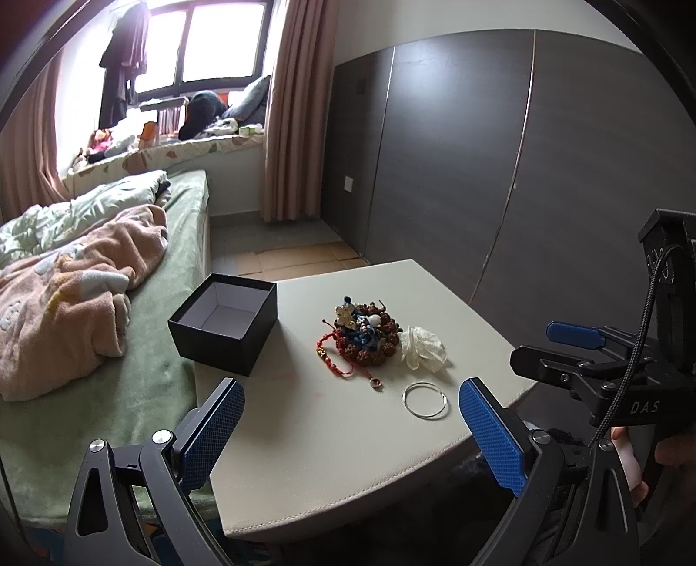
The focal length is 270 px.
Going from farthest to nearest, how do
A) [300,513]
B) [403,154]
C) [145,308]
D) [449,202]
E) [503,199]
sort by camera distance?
[403,154], [449,202], [503,199], [145,308], [300,513]

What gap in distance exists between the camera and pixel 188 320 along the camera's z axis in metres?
0.294

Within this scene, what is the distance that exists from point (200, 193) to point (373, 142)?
2.773 feet

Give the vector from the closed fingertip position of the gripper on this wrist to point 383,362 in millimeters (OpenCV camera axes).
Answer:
(40, 38, 188)

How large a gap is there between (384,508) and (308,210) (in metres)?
1.762

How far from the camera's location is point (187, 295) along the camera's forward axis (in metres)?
0.390

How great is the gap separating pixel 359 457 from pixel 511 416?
0.616ft

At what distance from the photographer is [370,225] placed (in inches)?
52.67

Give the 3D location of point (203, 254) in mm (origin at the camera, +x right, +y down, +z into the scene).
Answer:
(-529, -176, 855)

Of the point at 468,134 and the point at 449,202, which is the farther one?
the point at 449,202

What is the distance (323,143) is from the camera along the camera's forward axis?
1558 millimetres

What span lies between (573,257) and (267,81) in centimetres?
208.3

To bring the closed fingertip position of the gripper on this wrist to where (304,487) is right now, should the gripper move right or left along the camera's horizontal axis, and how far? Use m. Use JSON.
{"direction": "left", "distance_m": 0.039}

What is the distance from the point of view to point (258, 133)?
1401mm

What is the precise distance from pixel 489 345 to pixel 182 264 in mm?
586

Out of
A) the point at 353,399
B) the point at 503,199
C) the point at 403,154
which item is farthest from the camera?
the point at 403,154

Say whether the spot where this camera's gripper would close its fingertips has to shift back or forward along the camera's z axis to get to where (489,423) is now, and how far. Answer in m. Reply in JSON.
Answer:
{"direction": "back", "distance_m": 0.052}

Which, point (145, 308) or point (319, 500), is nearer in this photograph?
point (319, 500)

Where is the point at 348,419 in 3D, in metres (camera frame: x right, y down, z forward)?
(-0.001, 0.121, 0.258)

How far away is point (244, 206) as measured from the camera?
5.492 feet

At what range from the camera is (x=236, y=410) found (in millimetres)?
96

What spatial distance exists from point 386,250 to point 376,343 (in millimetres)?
977

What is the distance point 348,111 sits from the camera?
1.268 m

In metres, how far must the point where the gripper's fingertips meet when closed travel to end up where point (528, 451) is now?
0.091

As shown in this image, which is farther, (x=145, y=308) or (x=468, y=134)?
(x=468, y=134)

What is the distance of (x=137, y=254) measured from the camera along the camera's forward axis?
0.397 metres

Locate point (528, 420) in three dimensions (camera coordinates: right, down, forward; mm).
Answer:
(569, 374, 653)
